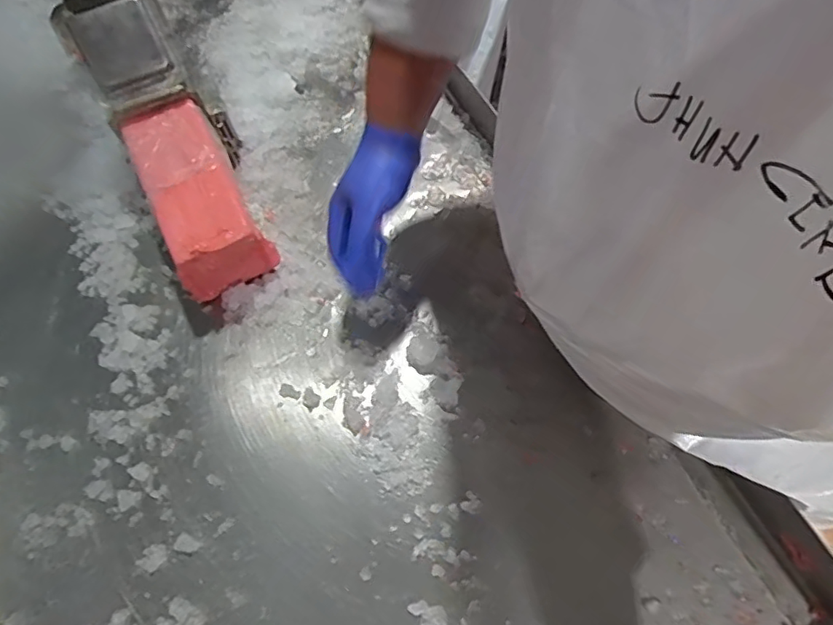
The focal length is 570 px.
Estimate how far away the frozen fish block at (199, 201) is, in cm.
65.1
